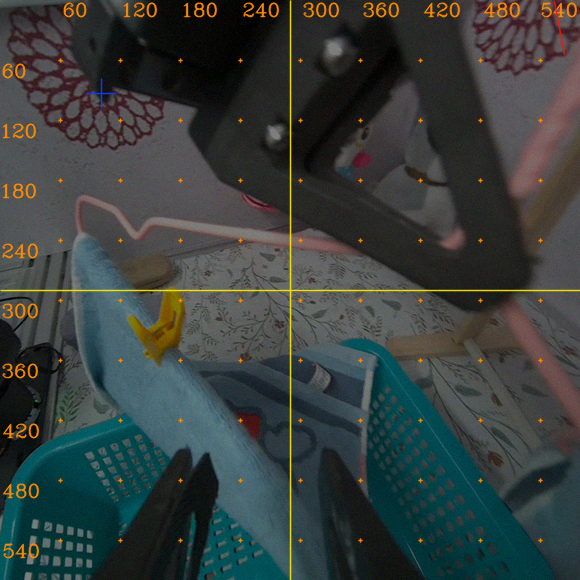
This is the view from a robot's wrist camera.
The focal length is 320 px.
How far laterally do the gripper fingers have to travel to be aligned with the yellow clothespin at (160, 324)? left 4.8 centimeters
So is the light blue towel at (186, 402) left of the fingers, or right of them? left
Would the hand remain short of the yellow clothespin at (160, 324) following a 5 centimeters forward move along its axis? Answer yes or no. yes
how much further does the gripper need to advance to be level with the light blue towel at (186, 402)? about 5.8 centimeters
